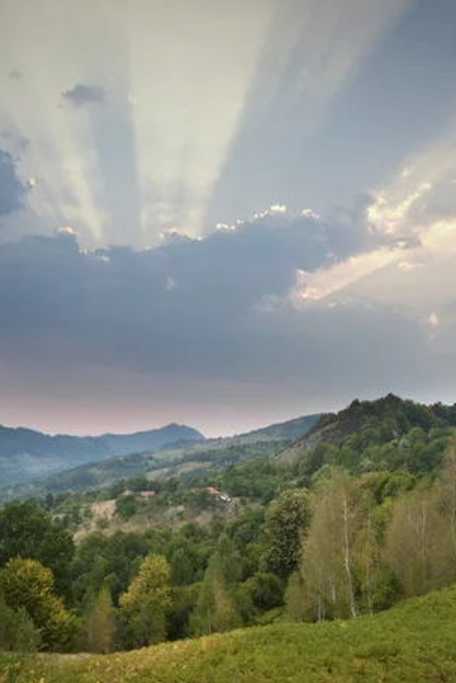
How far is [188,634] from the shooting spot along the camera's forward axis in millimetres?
55133

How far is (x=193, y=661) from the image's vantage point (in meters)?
22.1

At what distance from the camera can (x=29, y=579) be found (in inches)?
1579

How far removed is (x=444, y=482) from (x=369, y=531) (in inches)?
357

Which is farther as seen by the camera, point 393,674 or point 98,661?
point 98,661

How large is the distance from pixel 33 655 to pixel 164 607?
33846 millimetres

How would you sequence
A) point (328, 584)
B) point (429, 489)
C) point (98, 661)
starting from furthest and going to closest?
point (429, 489)
point (328, 584)
point (98, 661)

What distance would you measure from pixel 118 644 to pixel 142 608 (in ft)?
18.6

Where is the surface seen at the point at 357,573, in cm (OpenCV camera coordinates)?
(1333, 2438, 4690)

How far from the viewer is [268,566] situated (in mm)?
71044

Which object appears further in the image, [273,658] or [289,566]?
[289,566]

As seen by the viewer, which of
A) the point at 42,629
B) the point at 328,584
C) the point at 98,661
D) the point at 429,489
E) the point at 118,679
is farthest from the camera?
the point at 429,489

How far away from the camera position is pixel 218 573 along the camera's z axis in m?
60.7

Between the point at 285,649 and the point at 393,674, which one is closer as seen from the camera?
the point at 393,674

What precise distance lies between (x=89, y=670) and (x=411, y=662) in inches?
650

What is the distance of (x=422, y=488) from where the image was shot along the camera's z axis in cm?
5541

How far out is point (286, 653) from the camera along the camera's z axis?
21.0 m

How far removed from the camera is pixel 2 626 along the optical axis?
31206mm

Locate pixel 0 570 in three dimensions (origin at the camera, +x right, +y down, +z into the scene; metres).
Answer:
(-21.23, 21.65, 40.87)

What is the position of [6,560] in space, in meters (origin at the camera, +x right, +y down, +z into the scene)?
(-22.74, 22.74, 45.01)

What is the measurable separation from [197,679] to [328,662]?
18.7ft

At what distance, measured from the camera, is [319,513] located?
139ft

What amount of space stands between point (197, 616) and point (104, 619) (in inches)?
404
